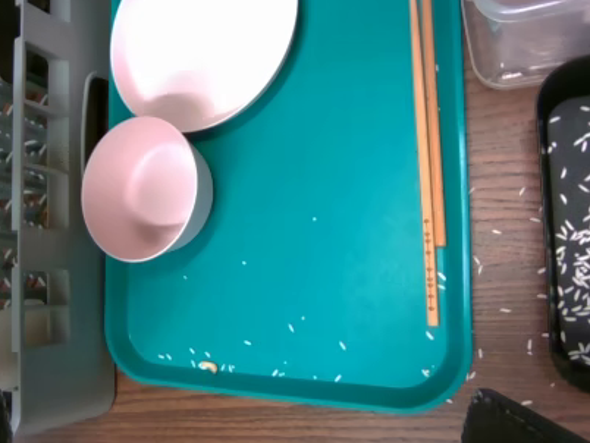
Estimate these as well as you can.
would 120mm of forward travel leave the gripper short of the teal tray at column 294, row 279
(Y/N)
Y
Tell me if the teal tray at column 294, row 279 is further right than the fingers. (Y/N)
Y
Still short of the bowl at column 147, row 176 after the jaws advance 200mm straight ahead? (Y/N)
Y
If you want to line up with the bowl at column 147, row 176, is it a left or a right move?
left
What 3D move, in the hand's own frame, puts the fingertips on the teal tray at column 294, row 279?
right 46mm; down 112mm; forward 253mm
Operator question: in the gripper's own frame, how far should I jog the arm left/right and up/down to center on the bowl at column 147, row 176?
left 79mm; down 55mm
